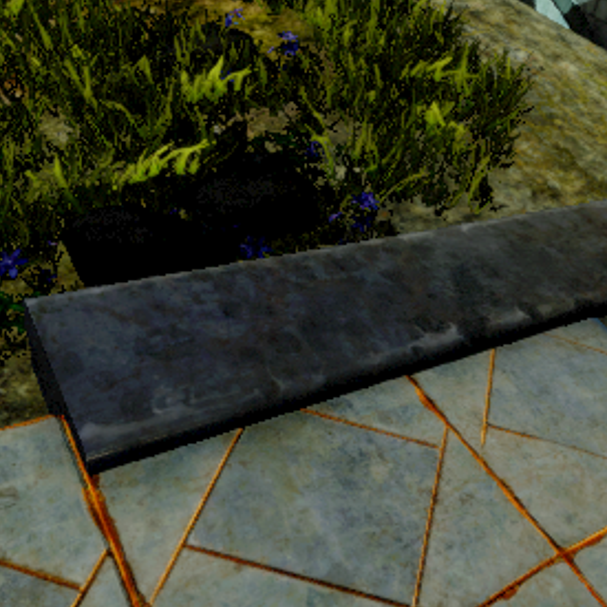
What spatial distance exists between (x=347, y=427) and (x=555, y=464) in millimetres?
722

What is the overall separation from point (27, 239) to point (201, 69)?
5.53ft

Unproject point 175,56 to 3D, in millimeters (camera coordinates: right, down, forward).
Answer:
(-745, -1504, 4395)

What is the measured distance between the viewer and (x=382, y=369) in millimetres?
2489

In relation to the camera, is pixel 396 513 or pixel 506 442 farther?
pixel 506 442

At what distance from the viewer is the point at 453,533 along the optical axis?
6.77 feet

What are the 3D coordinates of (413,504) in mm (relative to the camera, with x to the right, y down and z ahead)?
(343, 604, 2129)

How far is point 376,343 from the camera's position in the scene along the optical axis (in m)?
2.56

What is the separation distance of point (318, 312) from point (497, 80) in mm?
2946

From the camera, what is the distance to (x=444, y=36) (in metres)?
5.23

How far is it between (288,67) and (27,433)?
3.06 metres

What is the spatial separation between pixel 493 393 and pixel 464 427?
23 centimetres

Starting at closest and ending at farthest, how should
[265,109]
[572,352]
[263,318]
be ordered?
[263,318] < [572,352] < [265,109]

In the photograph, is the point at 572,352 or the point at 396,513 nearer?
the point at 396,513

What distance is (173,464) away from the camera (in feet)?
7.04

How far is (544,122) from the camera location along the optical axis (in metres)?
4.98

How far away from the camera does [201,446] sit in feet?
7.24

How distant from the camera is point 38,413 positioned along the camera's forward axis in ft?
8.15

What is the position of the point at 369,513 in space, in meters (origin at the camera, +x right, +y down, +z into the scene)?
(0.21, 0.61, 2.09)

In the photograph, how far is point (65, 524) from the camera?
1.94 meters

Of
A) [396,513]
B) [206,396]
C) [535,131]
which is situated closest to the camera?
[396,513]

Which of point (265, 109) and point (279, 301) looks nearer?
point (279, 301)

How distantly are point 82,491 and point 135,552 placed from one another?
0.23 m
